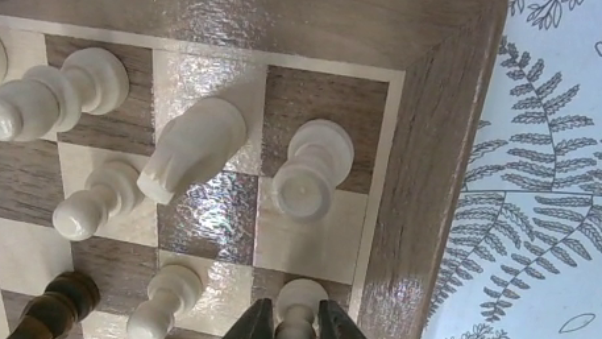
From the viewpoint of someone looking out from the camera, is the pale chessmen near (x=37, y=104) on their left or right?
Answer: Left
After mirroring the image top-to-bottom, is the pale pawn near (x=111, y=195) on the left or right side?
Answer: Left
